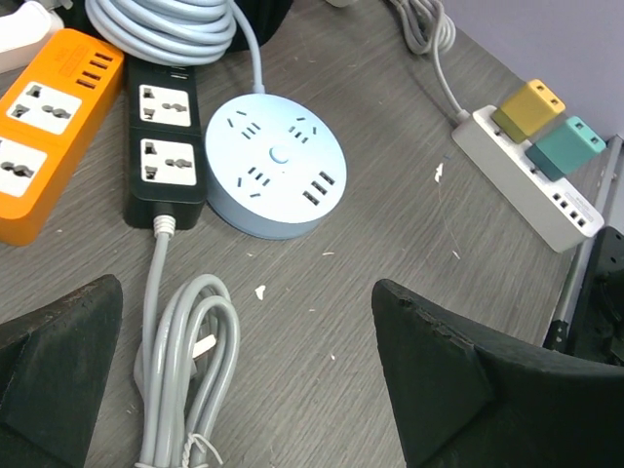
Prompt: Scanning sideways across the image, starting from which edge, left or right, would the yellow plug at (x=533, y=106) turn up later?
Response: left

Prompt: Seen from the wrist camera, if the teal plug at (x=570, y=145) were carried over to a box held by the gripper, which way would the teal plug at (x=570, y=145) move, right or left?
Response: left

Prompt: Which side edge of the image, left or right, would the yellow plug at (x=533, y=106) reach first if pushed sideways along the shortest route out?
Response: right

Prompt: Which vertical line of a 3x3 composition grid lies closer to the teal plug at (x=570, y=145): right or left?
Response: right

